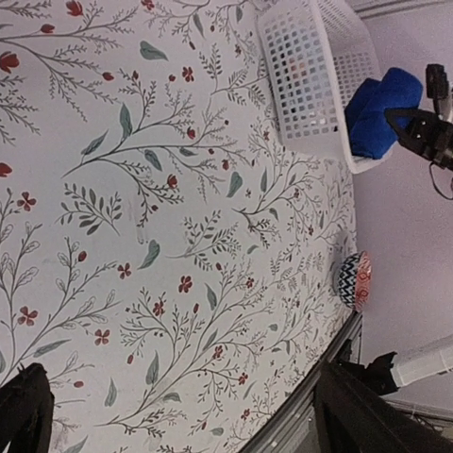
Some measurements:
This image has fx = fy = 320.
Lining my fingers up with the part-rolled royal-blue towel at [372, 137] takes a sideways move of 26 centimetres to the right.
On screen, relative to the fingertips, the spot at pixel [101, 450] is lower.
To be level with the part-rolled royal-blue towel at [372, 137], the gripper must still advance 33 centimetres.
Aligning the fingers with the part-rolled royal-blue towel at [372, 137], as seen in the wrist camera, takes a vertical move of 3 centimetres up.
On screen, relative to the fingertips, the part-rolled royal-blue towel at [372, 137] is higher.
